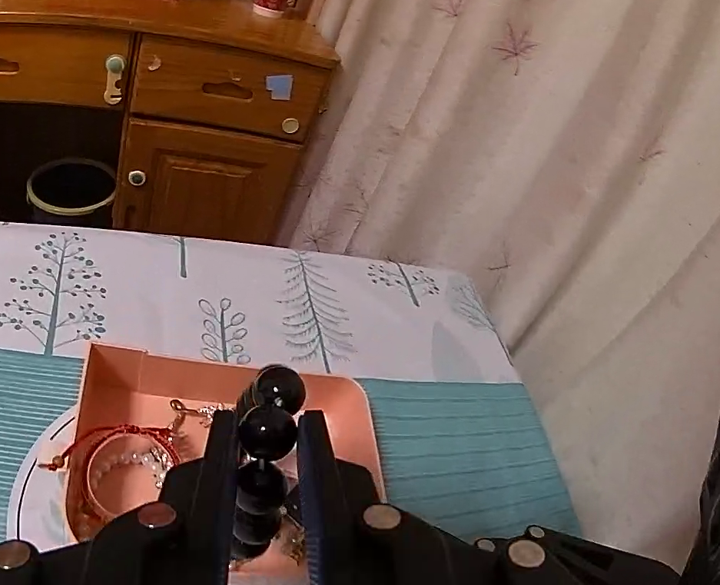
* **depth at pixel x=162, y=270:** 36.2 cm.
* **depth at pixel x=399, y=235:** 62.9 cm.
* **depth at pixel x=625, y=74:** 35.1 cm.
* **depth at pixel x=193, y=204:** 88.5 cm.
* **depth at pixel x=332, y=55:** 76.4 cm.
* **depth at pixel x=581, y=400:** 39.1 cm.
